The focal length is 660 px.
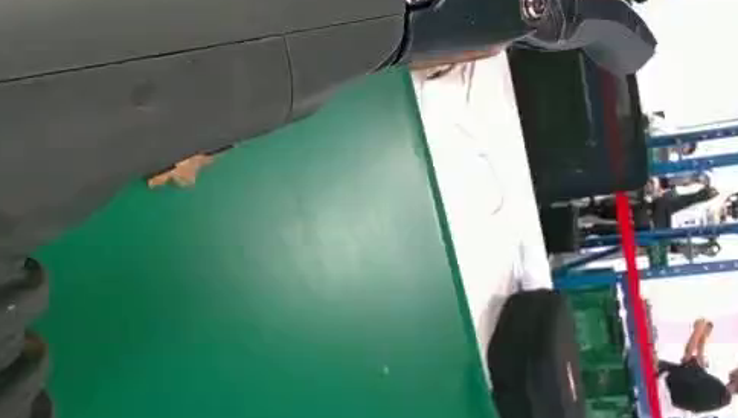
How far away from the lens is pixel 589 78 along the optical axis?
1614mm

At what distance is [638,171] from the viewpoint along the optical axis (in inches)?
63.00

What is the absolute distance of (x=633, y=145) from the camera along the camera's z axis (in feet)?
5.24

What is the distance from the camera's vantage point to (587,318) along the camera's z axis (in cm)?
234.7

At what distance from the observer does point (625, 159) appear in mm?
1604
